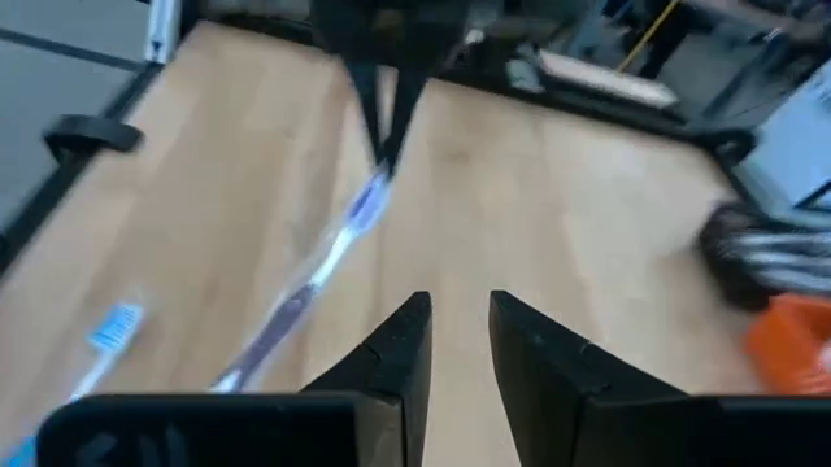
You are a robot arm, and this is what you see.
The depth of the toothbrush located at <111, 337> is 9.3 in.
To center on the orange bin located at <788, 335>, the arm must translate right.
In the eye-in-hand camera, the up/down gap between the gripper's aim and the orange bin located at <788, 335> is 5.7 in down.
Lining my fingers up with the toothbrush located at <111, 337> takes a sideways move of 7.3 in to the left.
Per the wrist feed, pointing the jaws at the toothbrush located at <111, 337> needs a move down.
